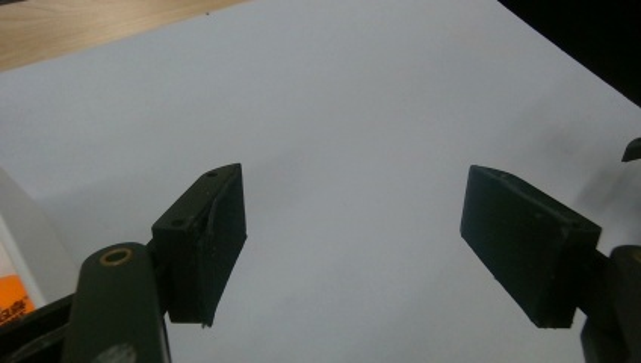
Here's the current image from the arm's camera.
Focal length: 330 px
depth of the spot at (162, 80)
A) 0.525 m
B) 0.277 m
B
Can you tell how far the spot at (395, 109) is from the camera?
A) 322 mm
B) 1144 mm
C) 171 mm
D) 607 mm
A
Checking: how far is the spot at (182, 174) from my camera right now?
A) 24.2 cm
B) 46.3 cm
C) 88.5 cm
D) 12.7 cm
A
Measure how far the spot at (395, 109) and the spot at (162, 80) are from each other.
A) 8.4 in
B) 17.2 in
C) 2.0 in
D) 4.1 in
A
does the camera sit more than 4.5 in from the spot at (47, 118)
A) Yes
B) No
A
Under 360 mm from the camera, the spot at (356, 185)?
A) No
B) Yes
B
